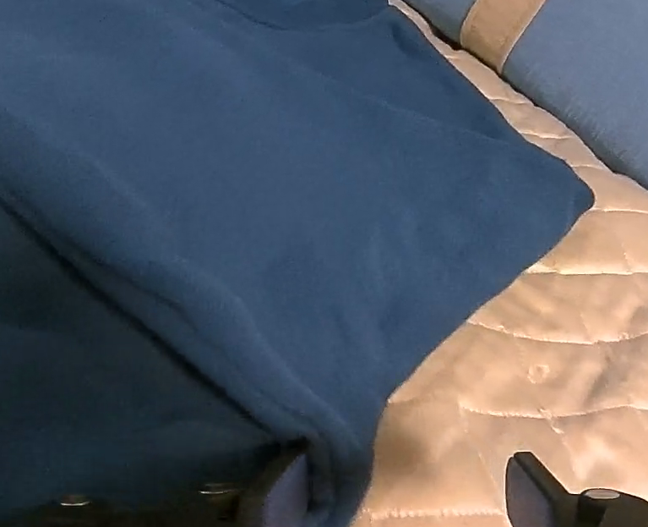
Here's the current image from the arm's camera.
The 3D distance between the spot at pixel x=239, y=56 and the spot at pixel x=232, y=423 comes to 0.193 metres.
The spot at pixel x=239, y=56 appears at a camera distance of 0.294 metres.
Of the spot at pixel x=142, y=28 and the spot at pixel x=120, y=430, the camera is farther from the spot at pixel x=142, y=28.
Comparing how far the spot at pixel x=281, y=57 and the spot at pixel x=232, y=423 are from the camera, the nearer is the spot at pixel x=232, y=423.
